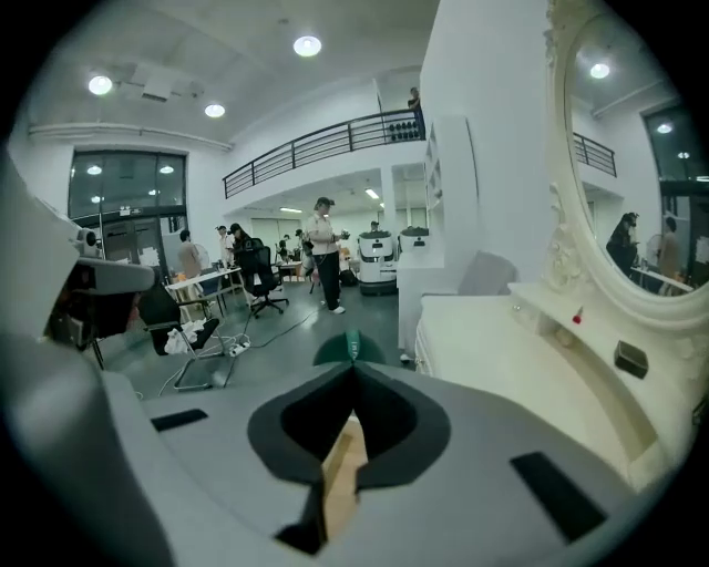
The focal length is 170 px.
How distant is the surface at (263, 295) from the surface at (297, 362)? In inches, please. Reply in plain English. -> The direct distance between the surface at (297, 362) and the surface at (263, 295) works out to 51.5in.
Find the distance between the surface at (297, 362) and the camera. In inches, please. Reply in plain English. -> Measured from the camera, the surface at (297, 362) is 53.3in away.
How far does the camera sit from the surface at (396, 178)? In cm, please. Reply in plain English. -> The estimated depth of the surface at (396, 178) from the camera is 336.5cm.
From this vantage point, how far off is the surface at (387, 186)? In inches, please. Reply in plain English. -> From the viewpoint of this photo, the surface at (387, 186) is 111.8in away.
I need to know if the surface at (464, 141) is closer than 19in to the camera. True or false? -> false
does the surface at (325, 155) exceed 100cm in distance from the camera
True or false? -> true
